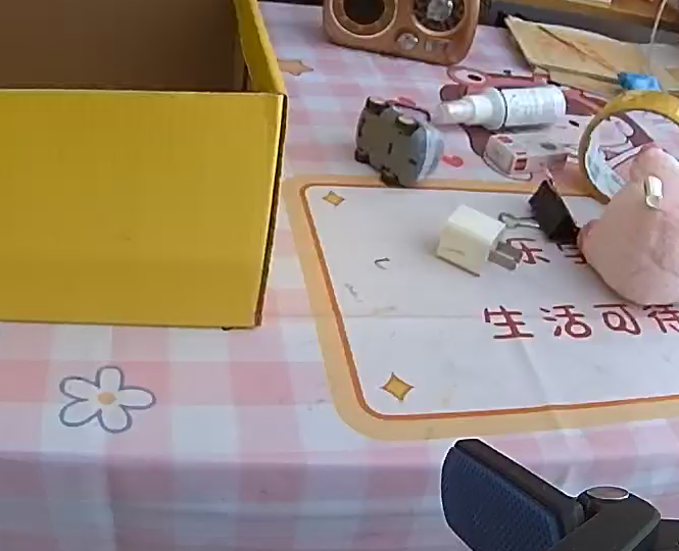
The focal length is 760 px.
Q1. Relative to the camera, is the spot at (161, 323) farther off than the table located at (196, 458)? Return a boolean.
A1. True

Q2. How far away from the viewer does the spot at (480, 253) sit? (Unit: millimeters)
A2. 412 mm

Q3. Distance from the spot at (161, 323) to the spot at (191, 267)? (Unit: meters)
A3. 0.035 m

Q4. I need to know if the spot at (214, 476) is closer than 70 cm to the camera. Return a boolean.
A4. True

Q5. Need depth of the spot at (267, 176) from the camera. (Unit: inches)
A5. 11.9 in

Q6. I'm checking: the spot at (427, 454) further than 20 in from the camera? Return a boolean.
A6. False

